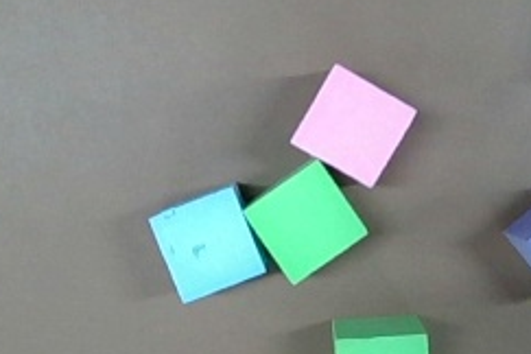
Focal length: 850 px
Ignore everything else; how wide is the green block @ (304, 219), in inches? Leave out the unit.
2.4
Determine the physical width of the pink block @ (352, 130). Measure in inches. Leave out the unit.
2.4
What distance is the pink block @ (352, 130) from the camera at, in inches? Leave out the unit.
21.8
